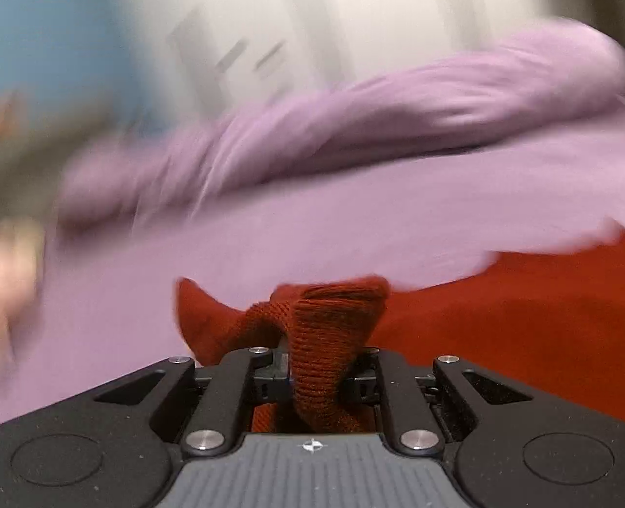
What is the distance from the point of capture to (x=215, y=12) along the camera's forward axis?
176.0 cm

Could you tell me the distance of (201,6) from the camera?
1.752 meters

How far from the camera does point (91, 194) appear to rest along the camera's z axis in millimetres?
861

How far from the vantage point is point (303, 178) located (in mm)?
748

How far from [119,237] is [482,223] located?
85.4 centimetres

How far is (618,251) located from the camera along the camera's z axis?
0.223 metres

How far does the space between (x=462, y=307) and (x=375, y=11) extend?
187.7cm

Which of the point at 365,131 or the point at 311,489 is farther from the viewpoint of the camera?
the point at 365,131

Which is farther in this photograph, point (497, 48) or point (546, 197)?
point (497, 48)

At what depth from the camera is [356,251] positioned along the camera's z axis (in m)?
0.412

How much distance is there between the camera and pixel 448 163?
1.852 ft

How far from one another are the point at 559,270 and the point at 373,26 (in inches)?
72.56

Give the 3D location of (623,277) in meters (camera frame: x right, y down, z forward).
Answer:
(0.238, 0.019, 0.202)

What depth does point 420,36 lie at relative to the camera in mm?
1595

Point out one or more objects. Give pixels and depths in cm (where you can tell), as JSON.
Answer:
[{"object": "red garment", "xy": [327, 322]}, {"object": "cloth", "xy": [552, 331], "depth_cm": 19.4}]

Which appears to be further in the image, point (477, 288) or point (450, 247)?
point (450, 247)

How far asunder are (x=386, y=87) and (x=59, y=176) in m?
1.357

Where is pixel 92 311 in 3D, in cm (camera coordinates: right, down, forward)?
(-35.9, 9.5, 51.1)
